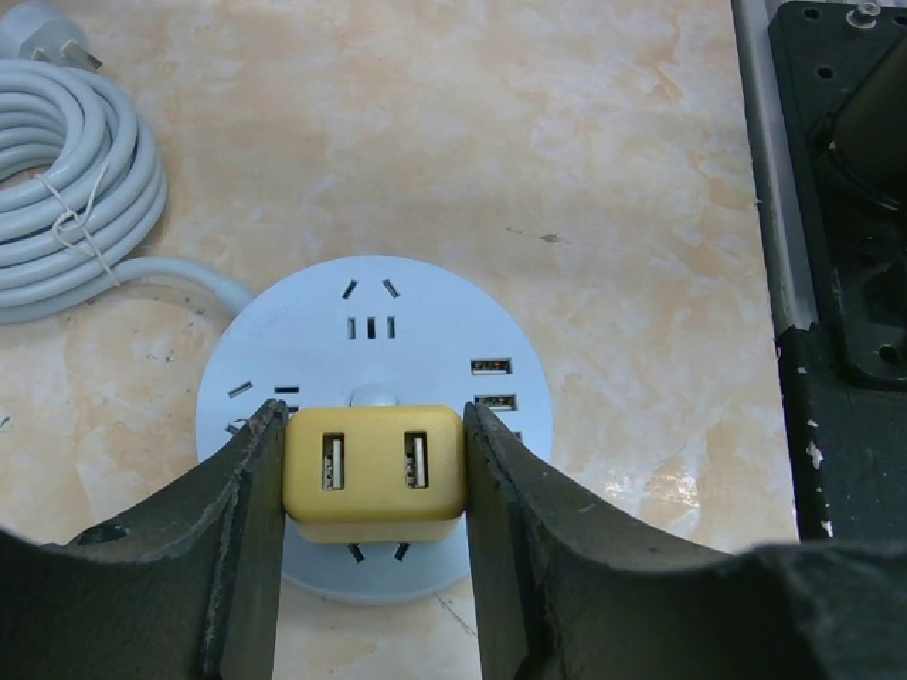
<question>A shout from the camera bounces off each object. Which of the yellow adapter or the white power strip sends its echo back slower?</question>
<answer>the white power strip</answer>
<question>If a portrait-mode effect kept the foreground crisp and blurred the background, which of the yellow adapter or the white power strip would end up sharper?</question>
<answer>the yellow adapter</answer>
